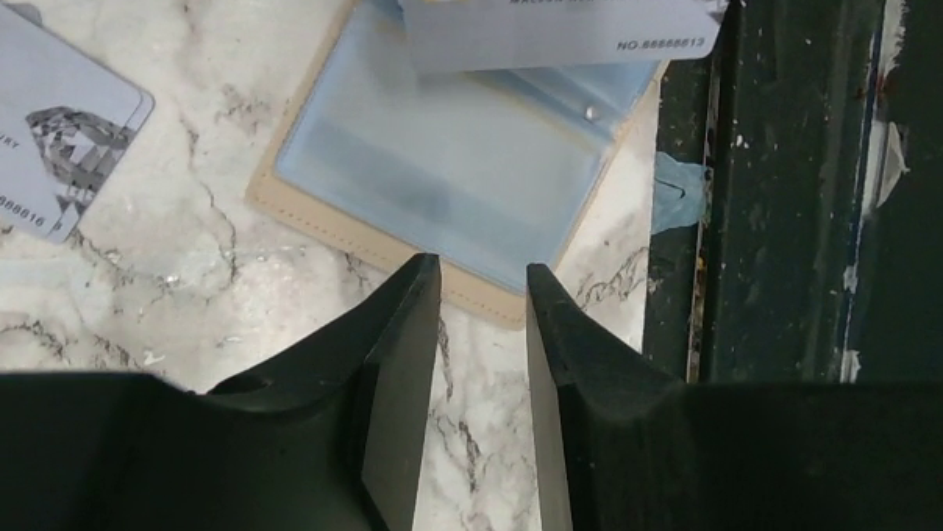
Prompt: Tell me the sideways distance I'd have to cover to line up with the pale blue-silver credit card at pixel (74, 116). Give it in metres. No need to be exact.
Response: 0.12 metres to the left

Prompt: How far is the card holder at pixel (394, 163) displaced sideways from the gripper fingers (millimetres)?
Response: 28 millimetres to the left

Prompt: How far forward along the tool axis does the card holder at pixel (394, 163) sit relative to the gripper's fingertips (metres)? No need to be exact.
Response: 0.05 metres

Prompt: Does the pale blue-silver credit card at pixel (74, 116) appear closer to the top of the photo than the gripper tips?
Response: yes

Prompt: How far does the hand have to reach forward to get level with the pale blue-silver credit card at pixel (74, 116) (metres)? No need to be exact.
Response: 0.05 metres

